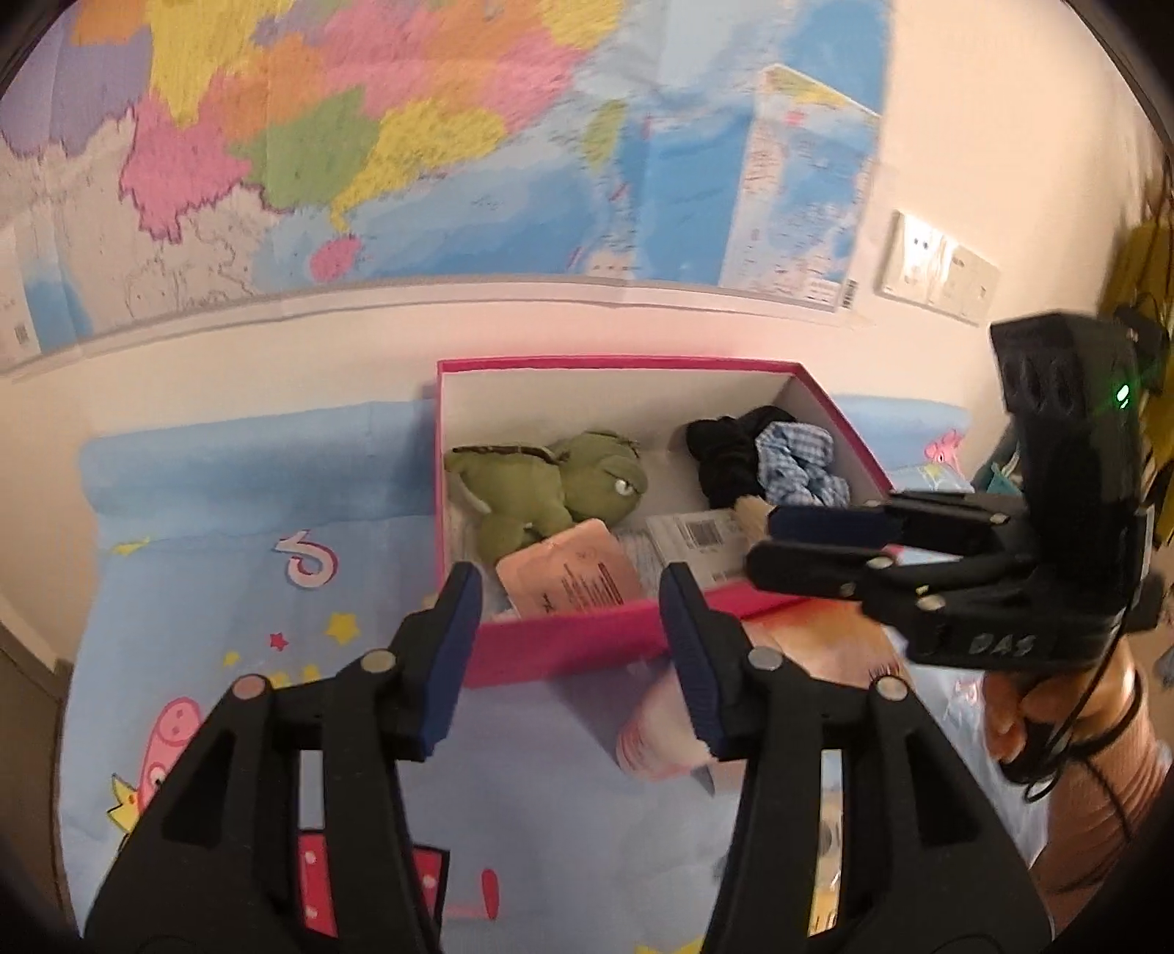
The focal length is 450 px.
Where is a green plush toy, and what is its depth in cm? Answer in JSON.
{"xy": [557, 483], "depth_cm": 26.7}
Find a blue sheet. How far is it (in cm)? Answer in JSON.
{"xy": [243, 557], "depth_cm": 26.2}
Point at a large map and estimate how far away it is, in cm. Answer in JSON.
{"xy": [439, 147], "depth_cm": 21.1}
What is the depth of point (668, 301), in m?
0.312
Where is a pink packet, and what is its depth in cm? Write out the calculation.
Location: (573, 579)
Edge pixels: (511, 605), (626, 553)
Apparent size = √((626 - 511)² + (605 - 553)²) = 126 px
Physical size ≈ 7.2 cm
Distance from the camera = focal length × physical size / apparent size = 450 × 7.2 / 126 = 25.7 cm
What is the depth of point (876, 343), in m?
0.373
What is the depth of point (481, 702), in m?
0.221
